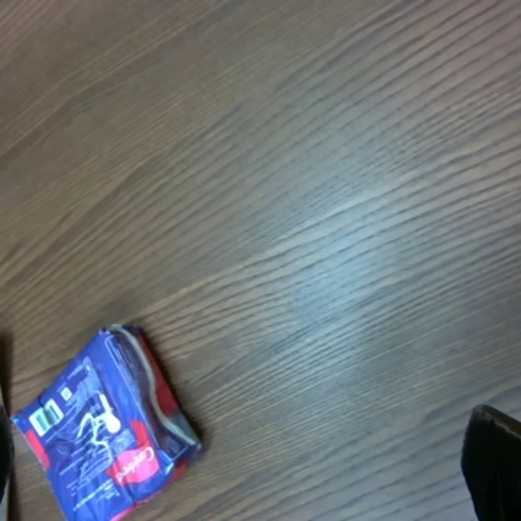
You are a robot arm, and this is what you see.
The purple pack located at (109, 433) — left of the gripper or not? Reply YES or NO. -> YES.
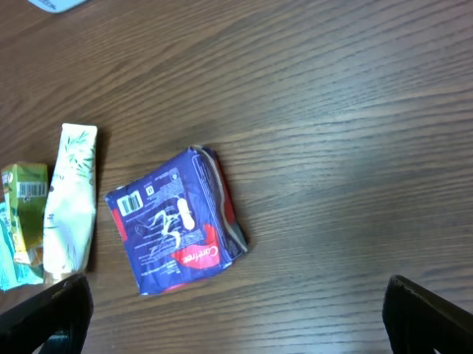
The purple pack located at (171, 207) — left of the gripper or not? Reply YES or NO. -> YES.
